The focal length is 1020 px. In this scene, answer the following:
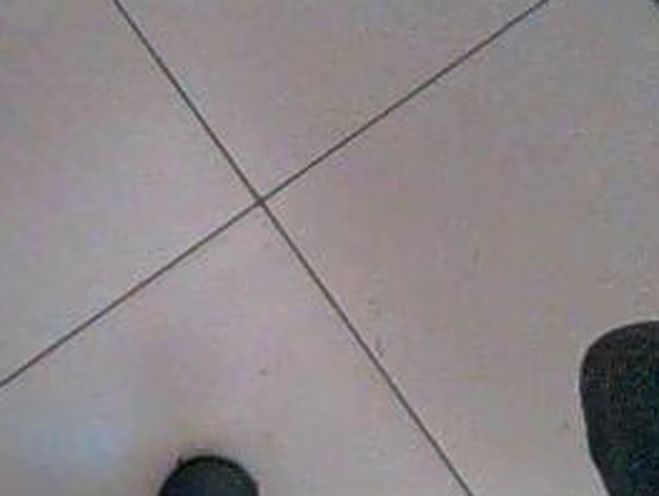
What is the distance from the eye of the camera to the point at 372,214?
68.5 cm

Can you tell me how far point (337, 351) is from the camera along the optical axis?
67.4 centimetres

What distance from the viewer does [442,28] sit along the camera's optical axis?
702 millimetres

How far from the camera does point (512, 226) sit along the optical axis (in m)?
0.700

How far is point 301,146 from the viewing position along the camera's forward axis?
0.681 meters

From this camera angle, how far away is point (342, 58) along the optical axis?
27.14 inches

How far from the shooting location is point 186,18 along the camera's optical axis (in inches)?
26.53

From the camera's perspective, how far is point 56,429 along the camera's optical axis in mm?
639

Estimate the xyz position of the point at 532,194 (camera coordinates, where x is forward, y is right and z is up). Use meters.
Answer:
(0.704, 0.133, 0.036)

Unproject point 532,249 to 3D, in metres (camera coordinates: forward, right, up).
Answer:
(0.701, 0.133, -0.001)

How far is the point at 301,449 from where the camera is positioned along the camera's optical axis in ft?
2.180

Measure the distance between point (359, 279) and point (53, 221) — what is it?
20.8 cm

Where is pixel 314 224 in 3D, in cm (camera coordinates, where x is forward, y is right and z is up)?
(67.8, -1.2, 1.6)

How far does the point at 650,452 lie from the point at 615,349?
12 millimetres

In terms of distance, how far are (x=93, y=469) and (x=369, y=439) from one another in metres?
0.185

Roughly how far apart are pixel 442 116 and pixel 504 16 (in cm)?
8.1

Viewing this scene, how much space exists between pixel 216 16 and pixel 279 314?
20.5cm

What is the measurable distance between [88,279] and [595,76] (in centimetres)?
36.9
